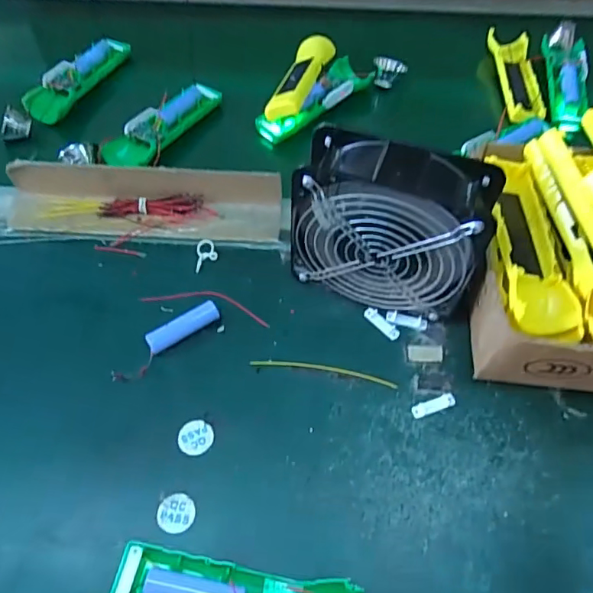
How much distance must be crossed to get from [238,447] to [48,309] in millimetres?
222

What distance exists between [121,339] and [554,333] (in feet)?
1.166

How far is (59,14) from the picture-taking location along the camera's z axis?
0.871 m

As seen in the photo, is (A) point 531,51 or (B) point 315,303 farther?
(A) point 531,51

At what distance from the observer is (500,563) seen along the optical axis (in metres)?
0.368

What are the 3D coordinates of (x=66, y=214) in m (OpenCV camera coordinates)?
(-0.239, -0.085, 0.531)

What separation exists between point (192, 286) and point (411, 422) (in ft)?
0.773

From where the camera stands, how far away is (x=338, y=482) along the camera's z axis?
0.394 meters

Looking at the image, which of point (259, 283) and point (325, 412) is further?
point (259, 283)

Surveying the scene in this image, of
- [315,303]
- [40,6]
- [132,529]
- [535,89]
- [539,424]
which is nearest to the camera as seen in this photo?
[132,529]

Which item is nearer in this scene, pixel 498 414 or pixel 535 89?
pixel 498 414

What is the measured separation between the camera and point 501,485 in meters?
0.394

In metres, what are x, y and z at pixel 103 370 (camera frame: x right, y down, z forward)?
(-0.164, 0.063, 0.436)

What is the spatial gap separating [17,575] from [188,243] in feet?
1.003

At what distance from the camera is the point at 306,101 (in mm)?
612

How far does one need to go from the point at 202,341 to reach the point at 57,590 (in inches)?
8.21

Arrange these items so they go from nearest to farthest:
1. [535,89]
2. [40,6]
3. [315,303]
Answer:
[315,303] < [535,89] < [40,6]

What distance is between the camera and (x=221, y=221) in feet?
1.736

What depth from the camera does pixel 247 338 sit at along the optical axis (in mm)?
461

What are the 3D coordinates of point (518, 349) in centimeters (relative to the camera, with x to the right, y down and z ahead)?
(16.4, 3.9, 37.8)

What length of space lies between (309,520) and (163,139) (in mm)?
436

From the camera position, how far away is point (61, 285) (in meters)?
0.491

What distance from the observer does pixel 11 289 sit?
0.490m
